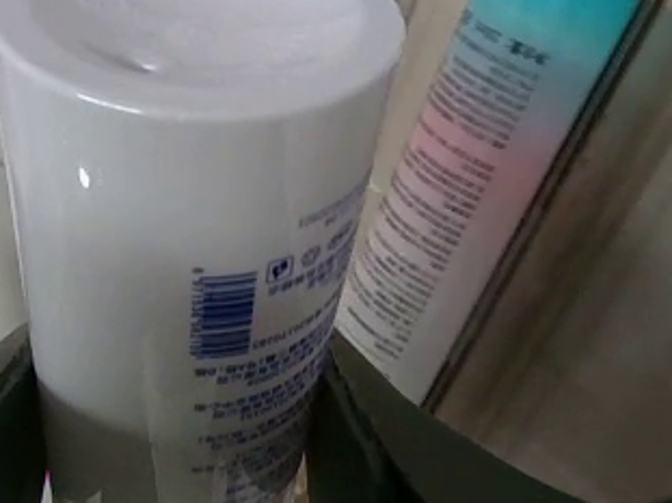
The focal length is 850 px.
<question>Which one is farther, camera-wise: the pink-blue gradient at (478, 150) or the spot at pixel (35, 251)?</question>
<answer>The pink-blue gradient at (478, 150)</answer>
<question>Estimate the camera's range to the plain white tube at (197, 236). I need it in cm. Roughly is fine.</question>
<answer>9 cm</answer>
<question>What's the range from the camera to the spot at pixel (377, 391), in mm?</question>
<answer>111 mm</answer>
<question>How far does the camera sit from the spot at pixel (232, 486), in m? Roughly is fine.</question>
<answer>0.12 m</answer>
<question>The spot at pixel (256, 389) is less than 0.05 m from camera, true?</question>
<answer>No</answer>
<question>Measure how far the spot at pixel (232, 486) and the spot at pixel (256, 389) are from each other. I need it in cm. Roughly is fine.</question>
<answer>2 cm</answer>
